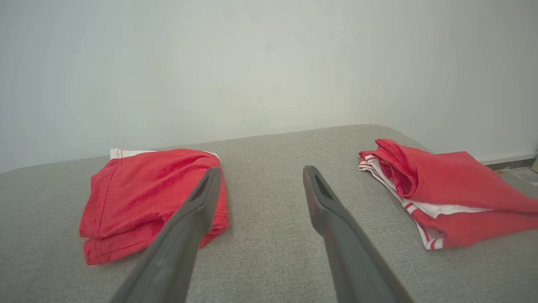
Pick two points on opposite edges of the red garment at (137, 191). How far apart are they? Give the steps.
Physical size ≈ 16.2 cm
Edge pixels: (84, 251), (175, 149)
Size in pixels = √((175 − 84)² + (251 − 149)²) = 137 px
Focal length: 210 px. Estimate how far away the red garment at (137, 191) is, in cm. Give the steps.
Distance = focal length × physical size / size in pixels = 210 × 16.2 / 137 = 24.8 cm
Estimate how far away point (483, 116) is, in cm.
69.0
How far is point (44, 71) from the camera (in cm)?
54.1
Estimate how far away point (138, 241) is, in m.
0.205
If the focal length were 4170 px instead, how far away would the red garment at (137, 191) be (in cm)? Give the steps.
Distance = focal length × physical size / size in pixels = 4170 × 16.2 / 137 = 493.1 cm
